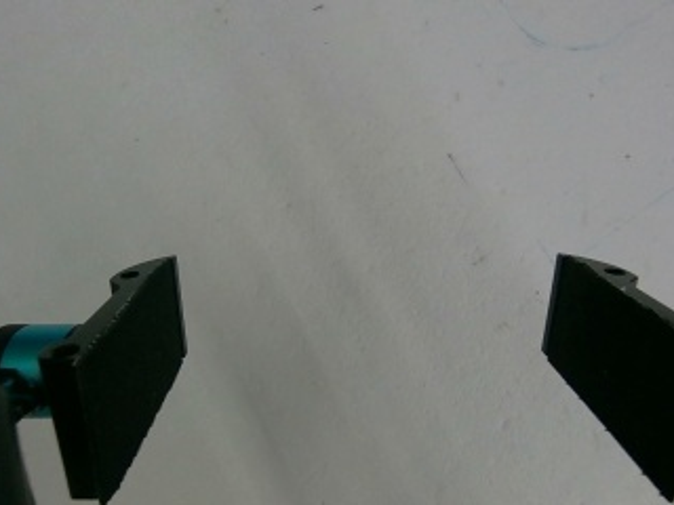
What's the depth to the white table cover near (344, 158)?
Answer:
18 centimeters
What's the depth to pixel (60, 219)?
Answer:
16 centimeters
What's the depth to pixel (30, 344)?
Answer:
7 centimeters
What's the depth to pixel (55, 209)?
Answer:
16 centimeters
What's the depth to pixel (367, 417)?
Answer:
17 centimeters
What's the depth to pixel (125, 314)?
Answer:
7 centimeters
